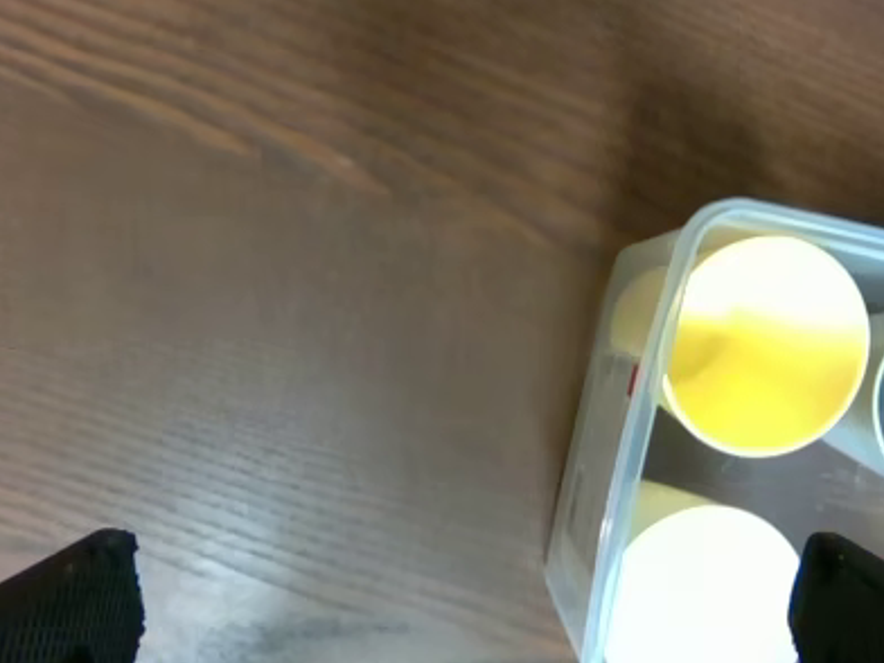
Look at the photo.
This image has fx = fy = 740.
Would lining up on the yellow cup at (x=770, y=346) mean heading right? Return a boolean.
True
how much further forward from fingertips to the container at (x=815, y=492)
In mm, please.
Approx. 208 mm.
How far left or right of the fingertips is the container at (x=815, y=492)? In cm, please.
17.3 cm right.
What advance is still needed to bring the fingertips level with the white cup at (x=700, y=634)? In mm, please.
Approx. 107 mm.
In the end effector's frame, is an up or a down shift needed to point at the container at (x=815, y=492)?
Down.
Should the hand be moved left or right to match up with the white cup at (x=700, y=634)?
Right.
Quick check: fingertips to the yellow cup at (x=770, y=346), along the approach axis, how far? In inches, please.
Approx. 7.6 in.
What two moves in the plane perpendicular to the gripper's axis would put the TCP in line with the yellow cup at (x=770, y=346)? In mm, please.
129 mm right, 72 mm down.
